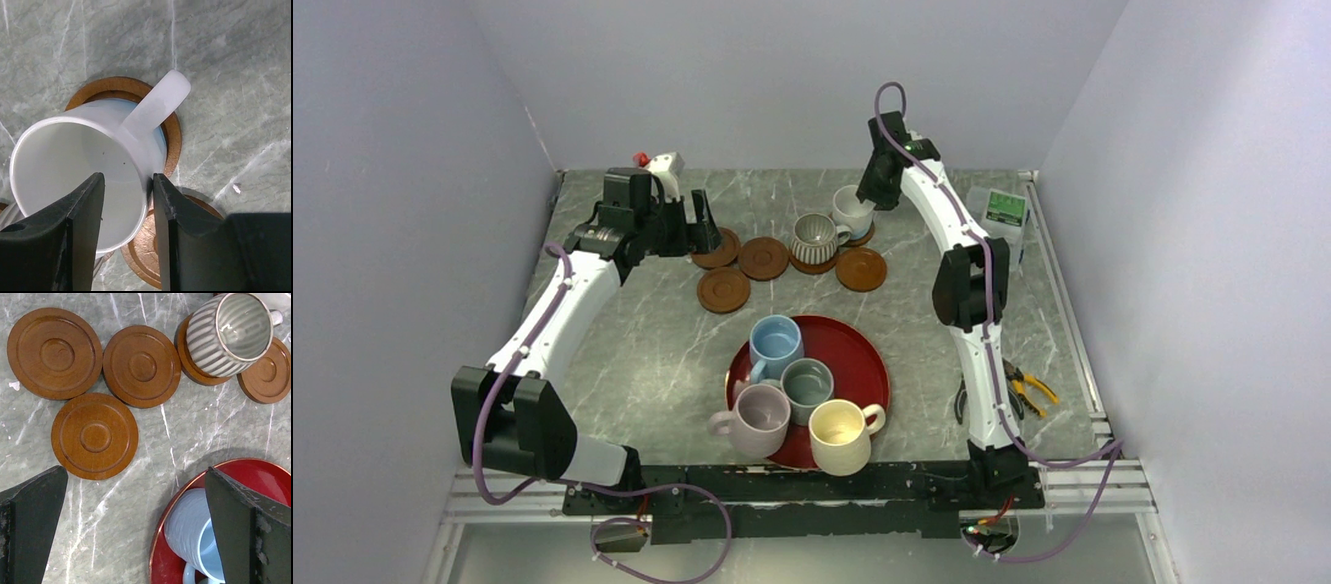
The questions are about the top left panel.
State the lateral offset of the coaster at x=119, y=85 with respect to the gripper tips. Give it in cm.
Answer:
Left by 1 cm
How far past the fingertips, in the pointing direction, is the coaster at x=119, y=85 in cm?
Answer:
9 cm
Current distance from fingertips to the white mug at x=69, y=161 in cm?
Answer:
8 cm
